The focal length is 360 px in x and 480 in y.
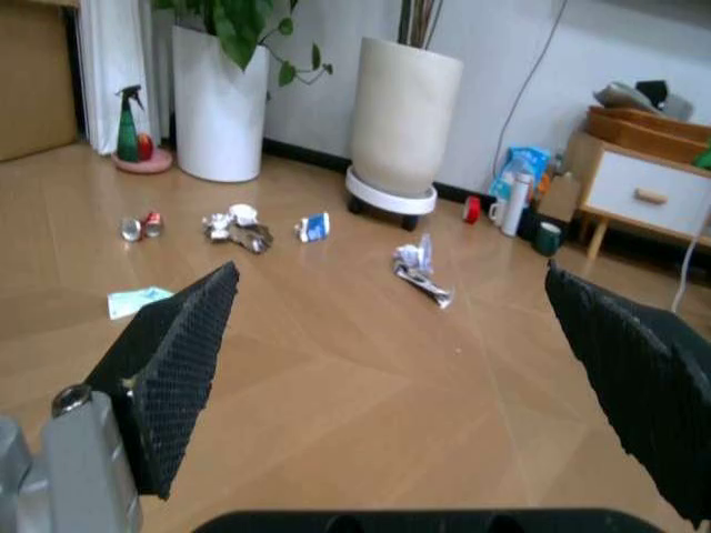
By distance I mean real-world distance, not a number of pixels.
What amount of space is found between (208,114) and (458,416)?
121.5 cm

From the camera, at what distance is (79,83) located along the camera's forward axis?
1.48 metres

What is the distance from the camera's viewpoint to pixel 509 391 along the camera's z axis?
0.83 meters

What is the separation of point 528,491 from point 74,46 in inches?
74.15

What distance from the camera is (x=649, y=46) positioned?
1.62m

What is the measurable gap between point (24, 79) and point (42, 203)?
44.0 centimetres

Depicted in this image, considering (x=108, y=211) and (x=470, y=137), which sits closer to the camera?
(x=108, y=211)

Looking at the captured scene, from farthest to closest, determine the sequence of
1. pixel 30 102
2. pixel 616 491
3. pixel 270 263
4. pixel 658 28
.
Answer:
1. pixel 658 28
2. pixel 30 102
3. pixel 270 263
4. pixel 616 491

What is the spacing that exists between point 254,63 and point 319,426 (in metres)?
1.15

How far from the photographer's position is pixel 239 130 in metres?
1.44

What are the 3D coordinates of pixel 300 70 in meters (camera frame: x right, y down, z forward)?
(-0.266, -0.753, 1.820)

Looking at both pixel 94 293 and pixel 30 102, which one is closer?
pixel 94 293

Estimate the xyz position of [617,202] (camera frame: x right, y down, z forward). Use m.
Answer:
(1.126, -0.210, 1.517)

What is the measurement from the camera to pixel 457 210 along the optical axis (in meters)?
1.81

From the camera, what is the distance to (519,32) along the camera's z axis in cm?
166.7

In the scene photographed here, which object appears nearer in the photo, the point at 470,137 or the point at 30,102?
the point at 30,102

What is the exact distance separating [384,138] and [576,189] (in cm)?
87.6

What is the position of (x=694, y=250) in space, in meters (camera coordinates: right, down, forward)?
(1.716, -0.067, 1.784)

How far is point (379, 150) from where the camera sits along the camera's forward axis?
1.38 m

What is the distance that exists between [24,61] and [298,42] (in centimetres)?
107.3

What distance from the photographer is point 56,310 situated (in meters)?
0.74

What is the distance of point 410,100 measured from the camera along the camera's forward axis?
1296mm

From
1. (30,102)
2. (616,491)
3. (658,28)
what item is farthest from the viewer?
(658,28)
